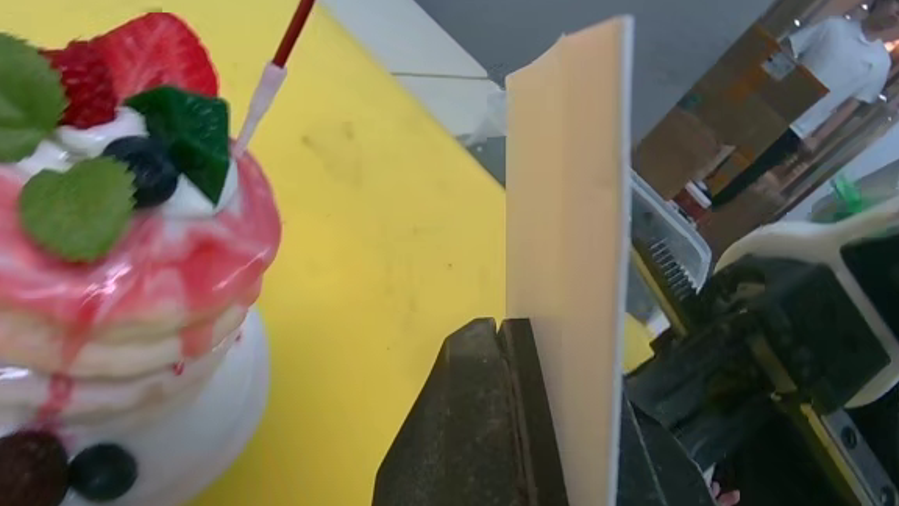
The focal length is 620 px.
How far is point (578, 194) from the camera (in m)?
0.06
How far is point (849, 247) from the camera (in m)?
0.17
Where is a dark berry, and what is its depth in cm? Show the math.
Position in the image: (103, 470)
Edges: (103, 444), (103, 500)
Span in pixels = 500 - 444 = 56 px
Real span ≈ 1.3 cm
Depth = focal length * real span / span in pixels = 620 * 1.3 / 56 = 14.4 cm
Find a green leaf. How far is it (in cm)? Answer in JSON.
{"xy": [13, 91], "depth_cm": 11.5}
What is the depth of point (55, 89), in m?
0.12
